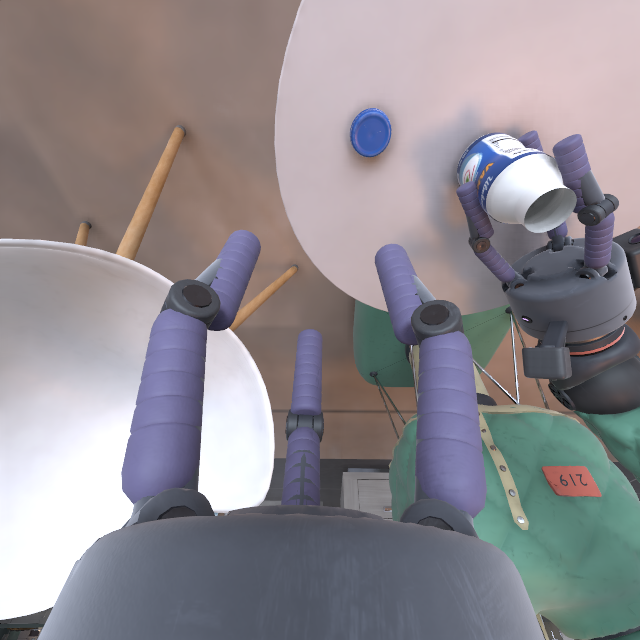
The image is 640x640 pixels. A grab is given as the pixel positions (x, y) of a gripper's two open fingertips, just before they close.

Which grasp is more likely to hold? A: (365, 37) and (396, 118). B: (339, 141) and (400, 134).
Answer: B

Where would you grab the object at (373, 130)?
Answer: [[342, 154], [400, 108]]

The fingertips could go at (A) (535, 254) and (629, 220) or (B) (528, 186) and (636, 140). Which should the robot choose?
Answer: A

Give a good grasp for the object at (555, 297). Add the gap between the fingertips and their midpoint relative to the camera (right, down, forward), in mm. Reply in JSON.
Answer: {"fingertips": [[502, 240], [619, 190]], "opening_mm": 74, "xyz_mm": [174, -75, 209]}

